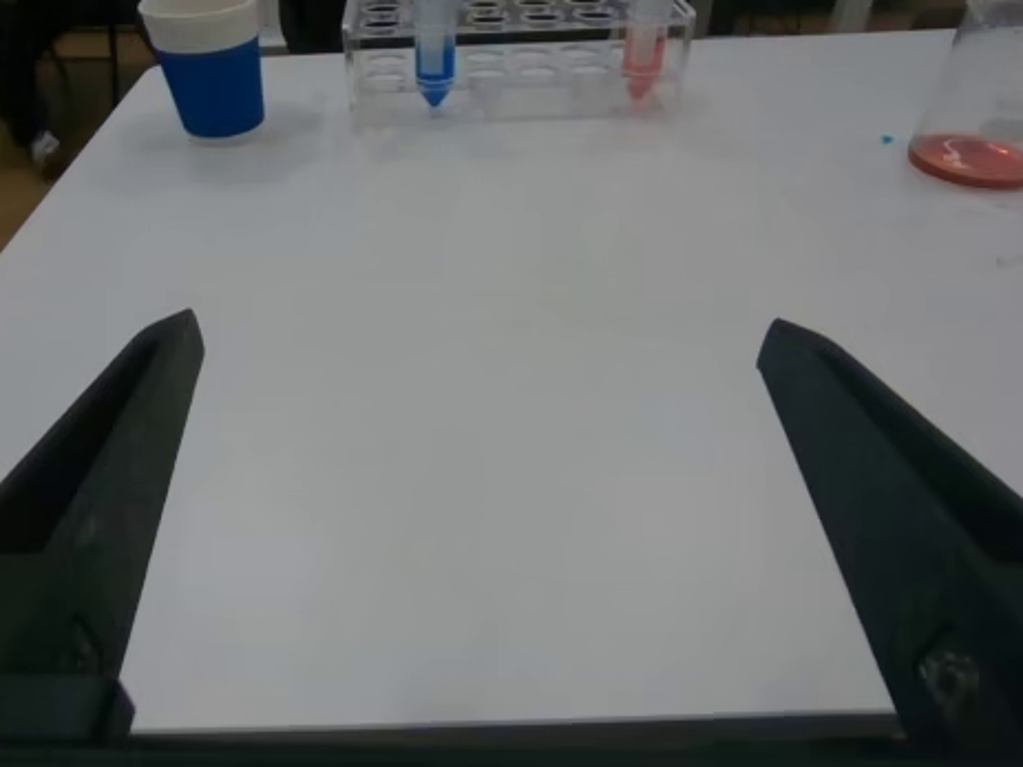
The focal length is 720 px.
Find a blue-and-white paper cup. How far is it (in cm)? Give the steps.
Pixel: (197, 16)
Endpoints: (159, 63), (258, 60)
Apparent span = √((258 - 159)² + (63 - 60)²) = 99 px
Real span ≈ 6.4 cm
Distance from the camera = focal length × real span / apparent span = 720 × 6.4 / 99 = 46.5 cm
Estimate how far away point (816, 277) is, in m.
0.37
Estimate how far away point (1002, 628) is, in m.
0.07
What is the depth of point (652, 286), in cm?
36.8
